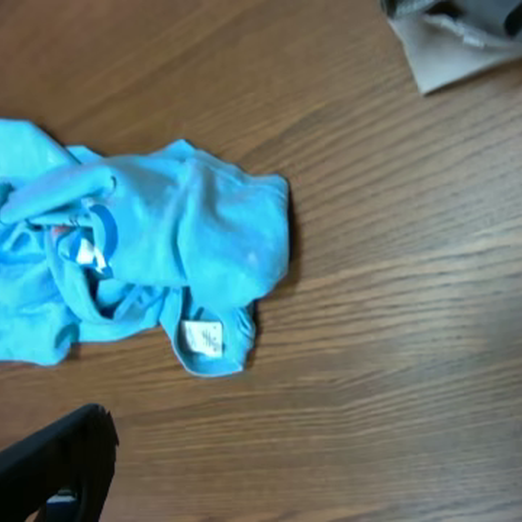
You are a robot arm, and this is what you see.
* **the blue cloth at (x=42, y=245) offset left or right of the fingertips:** 24.7 cm left
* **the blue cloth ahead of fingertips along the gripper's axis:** 30.6 cm
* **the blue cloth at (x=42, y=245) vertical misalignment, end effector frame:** 8.9 cm down
